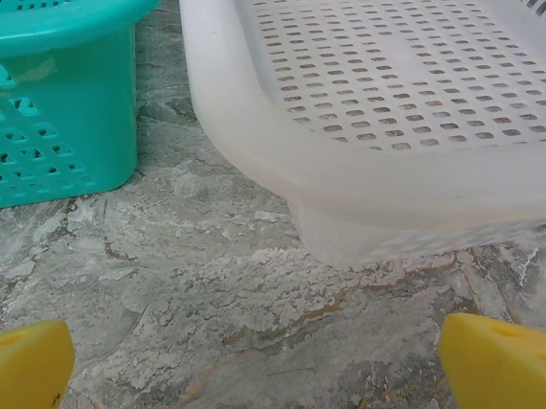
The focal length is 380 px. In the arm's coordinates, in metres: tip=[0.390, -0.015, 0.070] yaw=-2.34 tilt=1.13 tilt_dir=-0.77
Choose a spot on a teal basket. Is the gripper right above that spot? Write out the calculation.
Teal basket: pixel (41, 71)
Where the gripper would land: (257, 385)
Offset right in the picture: about -0.061 m
Offset up in the picture: about 0.063 m
Picture right, in the arm's axes = (cos(yaw), sin(yaw)) = (cos(-2.34), sin(-2.34)) = (-0.696, -0.718)
Picture up, in the arm's axes = (-sin(yaw), cos(yaw)) = (0.718, -0.696)
Move = offset right * picture right + offset up * picture up = -0.061 * (-0.696, -0.718) + 0.063 * (0.718, -0.696) = (0.088, 0.000) m
Goal = tip + move = (0.390, -0.015) + (0.088, 0.000) = (0.478, -0.015) m
Length of the move = sqrt(0.088^2 + 0.000^2) = 0.088 m
Lined up (within 0.02 m)? 0.088 >= 0.02, so no
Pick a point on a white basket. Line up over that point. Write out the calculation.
White basket: pixel (383, 93)
Where the gripper would land: (257, 385)
Offset right in the picture: about 0.078 m
Offset up in the picture: about 0.155 m
Picture right, in the arm's axes = (cos(yaw), sin(yaw)) = (cos(-2.34), sin(-2.34)) = (-0.696, -0.718)
Picture up, in the arm's axes = (-sin(yaw), cos(yaw)) = (0.718, -0.696)
Move = offset right * picture right + offset up * picture up = 0.078 * (-0.696, -0.718) + 0.155 * (0.718, -0.696) = (0.057, -0.164) m
Goal = tip + move = (0.390, -0.015) + (0.057, -0.164) = (0.447, -0.179) m
Length of the move = sqrt(0.057^2 + (-0.164)^2) = 0.174 m
Lined up before the move (within 0.02 m)? 0.174 >= 0.02, so no
